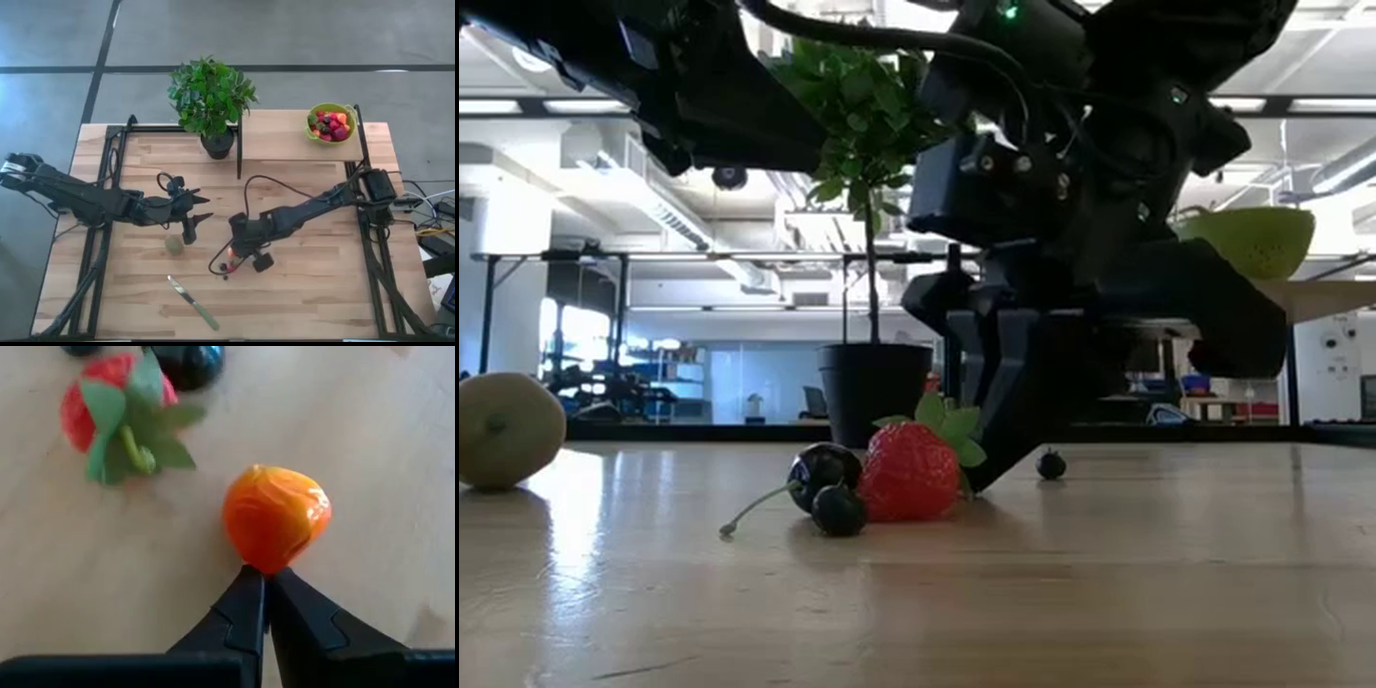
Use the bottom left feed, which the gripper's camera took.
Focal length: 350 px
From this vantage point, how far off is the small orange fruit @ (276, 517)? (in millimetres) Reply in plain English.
Roughly 93 mm from the viewpoint.
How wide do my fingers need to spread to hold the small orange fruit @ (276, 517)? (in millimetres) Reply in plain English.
Around 29 mm across.
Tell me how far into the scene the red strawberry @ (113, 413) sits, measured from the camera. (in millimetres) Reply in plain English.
Maybe 84 mm.
